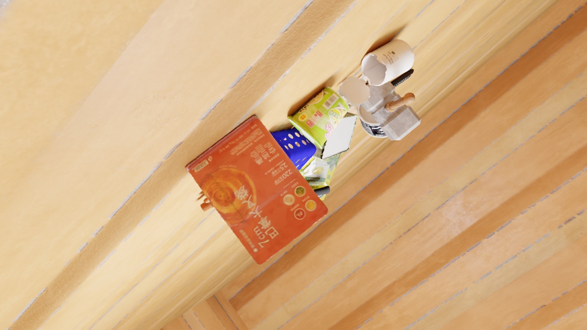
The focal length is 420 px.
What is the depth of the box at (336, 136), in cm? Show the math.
Opposite edges: (356, 115), (322, 159)
Real span ~ 14.9 cm
Apparent span = sqrt((356 - 322)**2 + (159 - 115)**2) = 56 px
Depth = focal length * real span / apparent span = 420 * 14.9 / 56 = 111.8 cm
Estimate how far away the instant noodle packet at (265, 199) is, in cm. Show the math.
Opposite edges: (216, 142), (291, 241)
Real span ~ 22.8 cm
Apparent span = sqrt((291 - 216)**2 + (241 - 142)**2) = 124 px
Depth = focal length * real span / apparent span = 420 * 22.8 / 124 = 77.2 cm
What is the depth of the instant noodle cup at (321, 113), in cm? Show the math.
Opposite edges: (339, 95), (302, 134)
Real span ~ 11.7 cm
Apparent span = sqrt((339 - 302)**2 + (134 - 95)**2) = 54 px
Depth = focal length * real span / apparent span = 420 * 11.7 / 54 = 91.0 cm
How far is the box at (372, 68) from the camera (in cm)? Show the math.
Opposite edges: (340, 95), (410, 46)
Real span ~ 19.2 cm
Apparent span = sqrt((410 - 340)**2 + (95 - 46)**2) = 85 px
Depth = focal length * real span / apparent span = 420 * 19.2 / 85 = 94.9 cm
